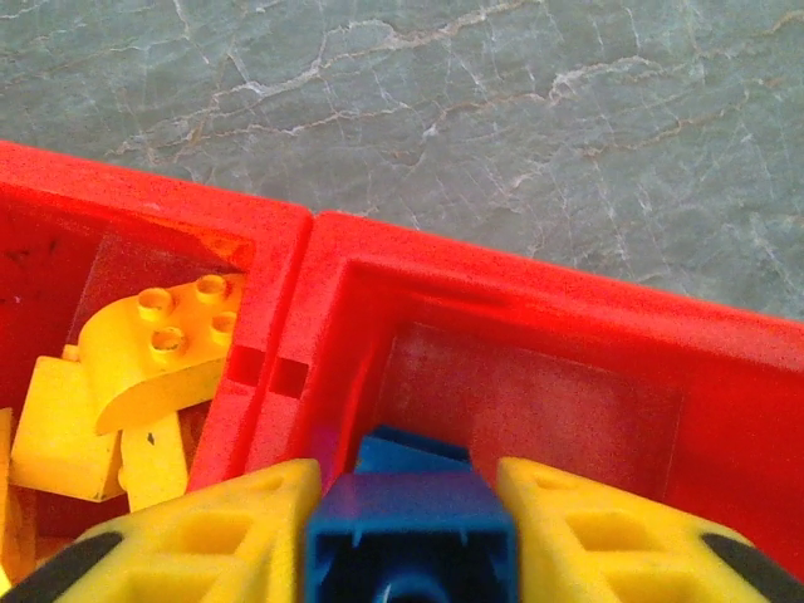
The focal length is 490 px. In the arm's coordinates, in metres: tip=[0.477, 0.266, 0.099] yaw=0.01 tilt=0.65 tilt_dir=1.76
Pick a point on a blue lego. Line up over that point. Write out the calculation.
Blue lego: at (442, 520)
Spot straight below the gripper: (409, 482)
Error right in the image ≈ 0.008 m
Error up in the image ≈ -0.002 m
Image right, in the arm's axes = (cos(yaw), sin(yaw)) = (cos(0.01), sin(0.01)) = (1.000, 0.010)
Image up, in the arm's axes = (-sin(yaw), cos(yaw)) = (-0.010, 1.000)
Move = error right × image right + error up × image up = 0.008 × (1.000, 0.010) + (-0.002) × (-0.010, 1.000) = (0.008, -0.002) m
Goal = tip + move = (0.477, 0.266) + (0.008, -0.002) = (0.485, 0.264) m
Length of the move = √(0.008² + (-0.002)²) = 0.008 m
Already lined up (within 0.02 m)? 0.008 < 0.02, so yes
